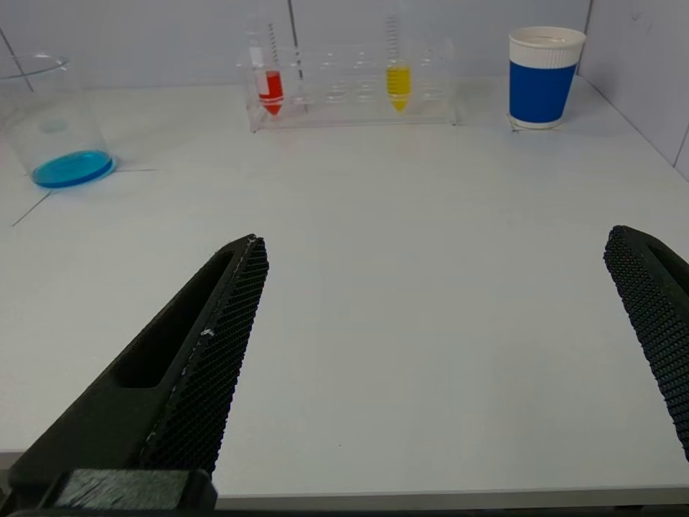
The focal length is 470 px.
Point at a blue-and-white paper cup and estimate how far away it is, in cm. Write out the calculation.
Location: (545, 47)
Opposite edges: (509, 77), (573, 77)
Span in the image = 573 - 509 = 64 px
Real span ≈ 6.4 cm
Distance from the camera = focal length * real span / span in the image = 470 * 6.4 / 64 = 47.0 cm
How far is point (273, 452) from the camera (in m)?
0.231
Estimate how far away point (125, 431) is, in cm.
6.8
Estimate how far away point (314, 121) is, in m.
0.543
